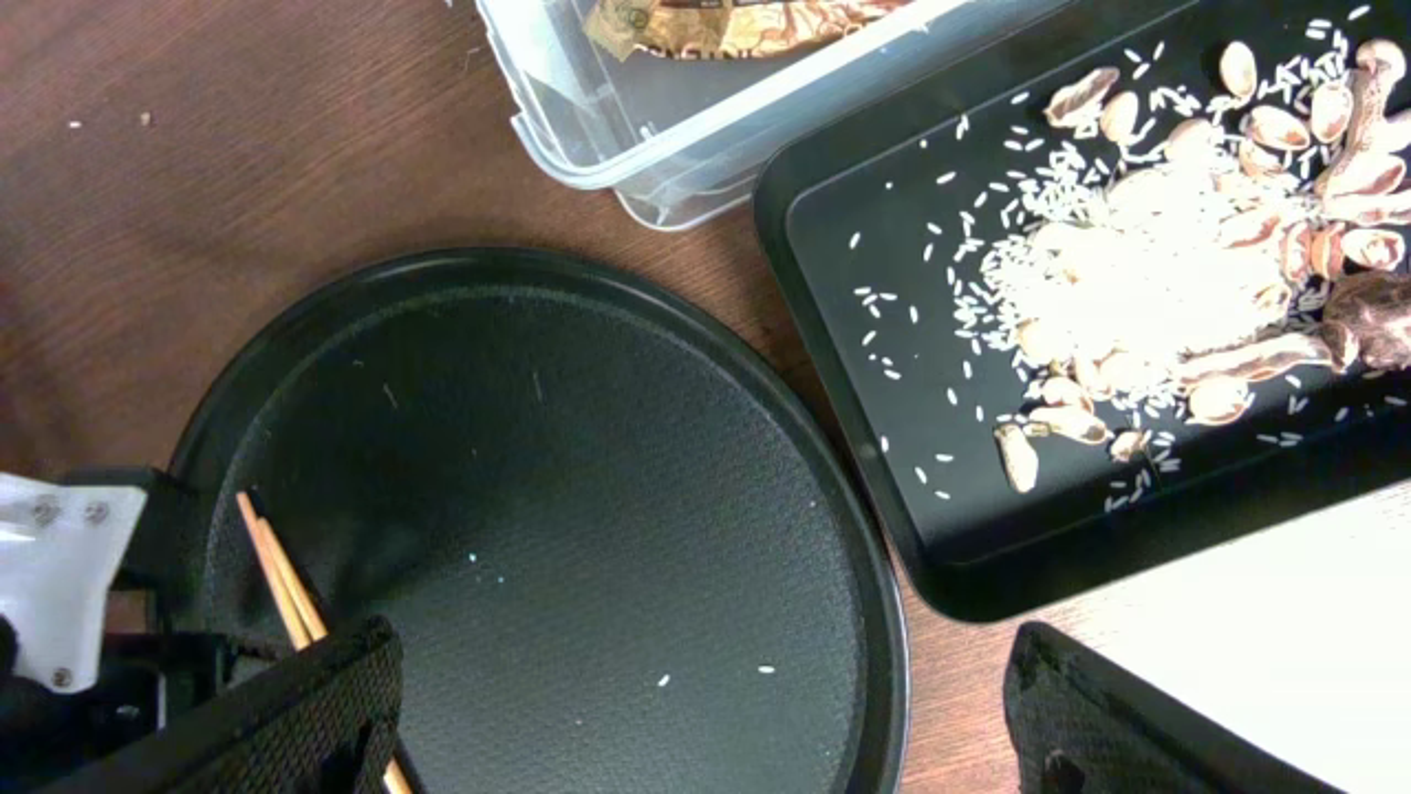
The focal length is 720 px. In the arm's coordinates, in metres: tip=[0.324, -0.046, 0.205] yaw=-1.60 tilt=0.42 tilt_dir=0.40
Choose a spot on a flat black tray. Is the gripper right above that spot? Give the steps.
Flat black tray: at (927, 442)
Going straight down, the gripper lands at: (792, 455)
Error right in the image: about 0.055 m
Error up in the image: about 0.007 m
Image right, in the arm's axes = (cos(yaw), sin(yaw)) = (cos(-1.60), sin(-1.60)) = (-0.029, -1.000)
Image up, in the arm's axes = (-sin(yaw), cos(yaw)) = (1.000, -0.029)
Move = error right * image right + error up * image up = 0.055 * (-0.029, -1.000) + 0.007 * (1.000, -0.029) = (0.005, -0.055) m
Goal = tip + move = (0.324, -0.046) + (0.005, -0.055) = (0.329, -0.101) m
Length of the move = sqrt(0.005^2 + (-0.055)^2) = 0.055 m
Lined up (within 0.02 m)? 0.055 >= 0.02, so no
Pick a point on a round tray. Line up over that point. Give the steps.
Round tray: at (552, 508)
Going straight down, the gripper lands at: (792, 455)
Error right in the image: about -0.106 m
Error up in the image: about -0.028 m
Image right, in the arm's axes = (cos(yaw), sin(yaw)) = (cos(-1.60), sin(-1.60)) = (-0.029, -1.000)
Image up, in the arm's axes = (-sin(yaw), cos(yaw)) = (1.000, -0.029)
Move = error right * image right + error up * image up = -0.106 * (-0.029, -1.000) + (-0.028) * (1.000, -0.029) = (-0.025, 0.107) m
Goal = tip + move = (0.324, -0.046) + (-0.025, 0.107) = (0.299, 0.061) m
Length of the move = sqrt((-0.025)^2 + 0.107^2) = 0.110 m
Already lined up (within 0.02 m)? 0.110 >= 0.02, so no
